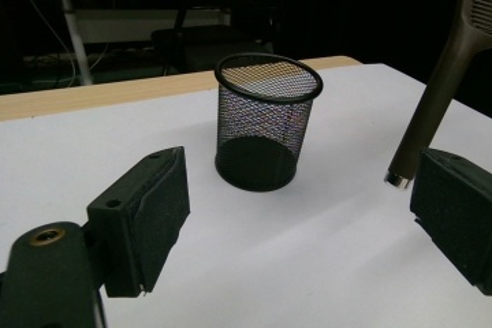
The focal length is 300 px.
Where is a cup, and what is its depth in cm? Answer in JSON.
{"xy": [269, 85], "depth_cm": 28.7}
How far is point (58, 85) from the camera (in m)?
1.501
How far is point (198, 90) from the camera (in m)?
0.443
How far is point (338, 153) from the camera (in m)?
0.345
